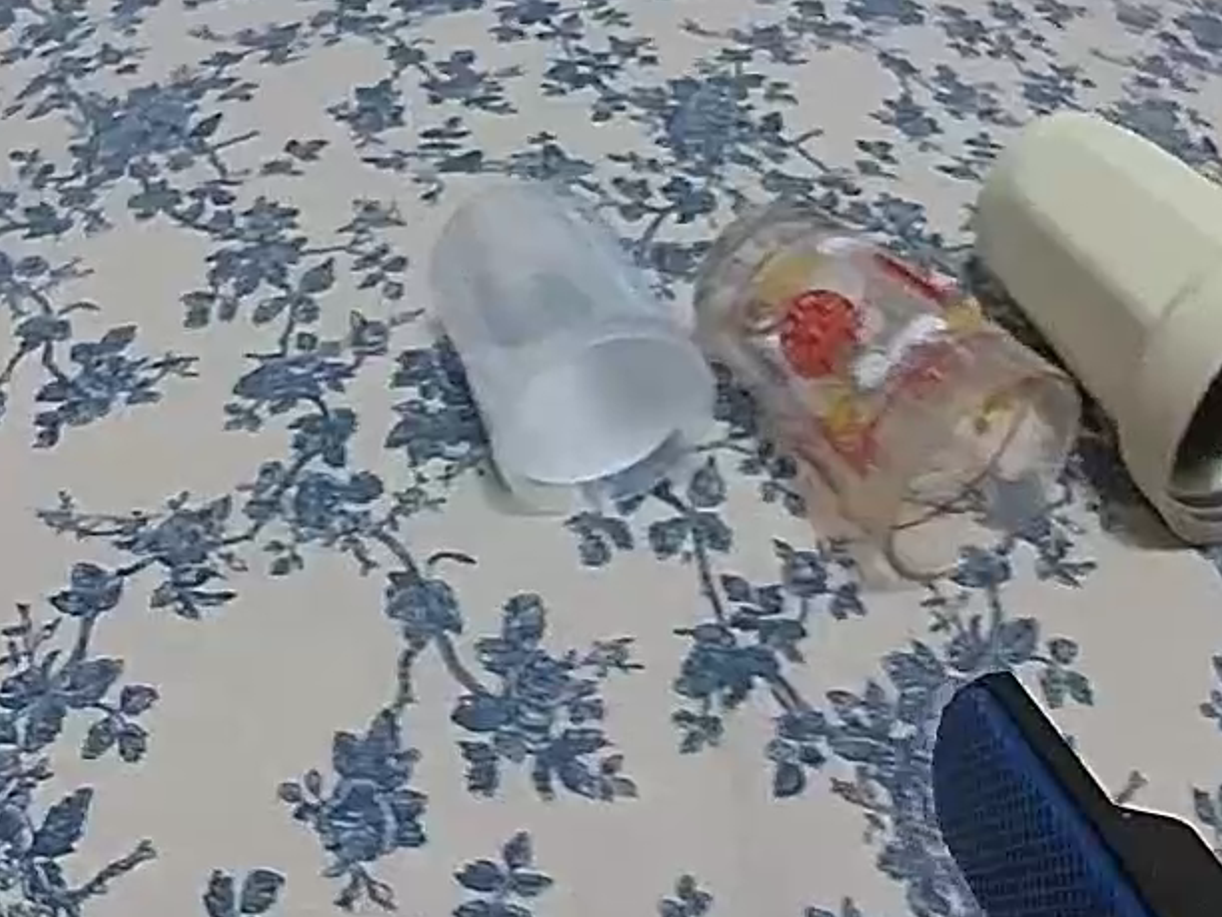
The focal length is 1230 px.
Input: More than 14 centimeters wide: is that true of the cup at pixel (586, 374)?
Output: nope
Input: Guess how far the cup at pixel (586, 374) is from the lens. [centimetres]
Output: 32.7
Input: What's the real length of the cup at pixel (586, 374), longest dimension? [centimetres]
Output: 9.6
